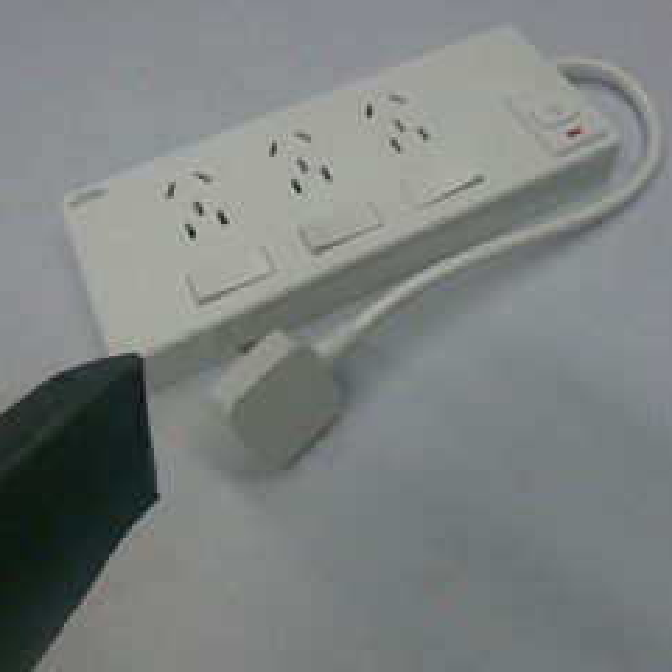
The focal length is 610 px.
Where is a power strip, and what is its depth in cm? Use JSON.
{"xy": [264, 225], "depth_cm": 23.1}
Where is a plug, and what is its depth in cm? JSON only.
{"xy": [275, 396], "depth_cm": 19.3}
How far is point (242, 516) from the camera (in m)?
0.204
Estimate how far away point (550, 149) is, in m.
0.239
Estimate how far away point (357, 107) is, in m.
0.258
